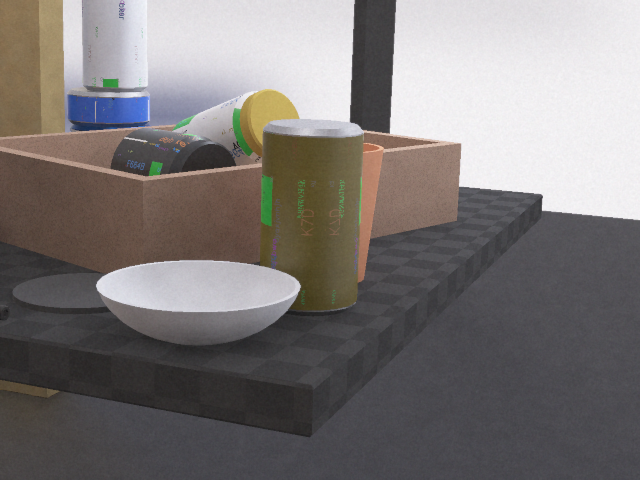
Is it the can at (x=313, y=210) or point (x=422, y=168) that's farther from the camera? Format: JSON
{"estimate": "point (x=422, y=168)"}

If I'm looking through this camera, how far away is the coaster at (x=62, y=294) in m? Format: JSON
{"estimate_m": 0.712}

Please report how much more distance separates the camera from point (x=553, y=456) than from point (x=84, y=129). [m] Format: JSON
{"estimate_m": 1.226}

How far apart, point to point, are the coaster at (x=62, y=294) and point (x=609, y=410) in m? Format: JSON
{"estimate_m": 2.113}

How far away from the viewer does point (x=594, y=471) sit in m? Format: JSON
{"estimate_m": 2.247}

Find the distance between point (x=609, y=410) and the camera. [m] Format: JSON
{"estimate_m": 2.599}

